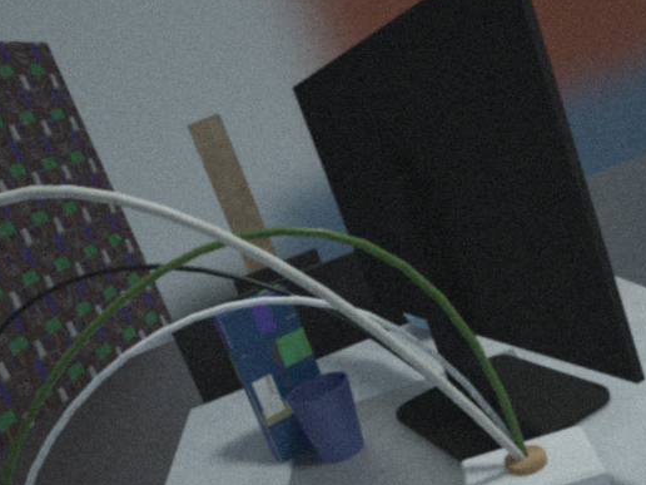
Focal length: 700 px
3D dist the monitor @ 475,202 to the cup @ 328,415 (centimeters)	29.9
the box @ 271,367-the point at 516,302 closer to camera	point at 516,302
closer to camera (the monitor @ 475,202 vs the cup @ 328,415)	monitor
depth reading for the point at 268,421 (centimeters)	83.1
